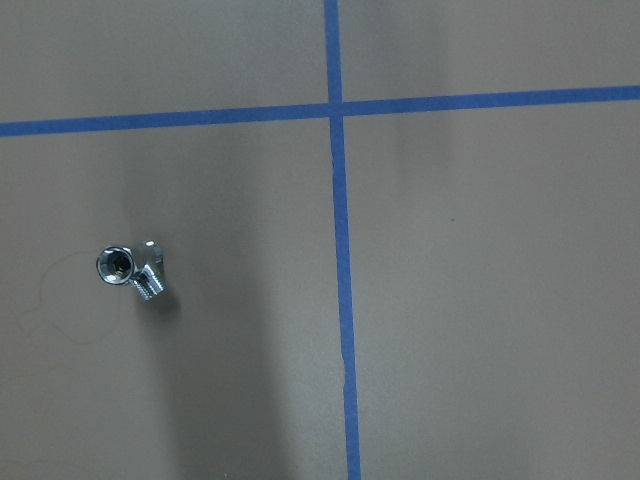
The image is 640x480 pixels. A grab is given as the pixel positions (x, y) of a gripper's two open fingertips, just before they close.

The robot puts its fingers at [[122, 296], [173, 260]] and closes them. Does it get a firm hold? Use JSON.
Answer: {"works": true}

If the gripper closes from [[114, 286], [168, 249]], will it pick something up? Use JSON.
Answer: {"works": true}

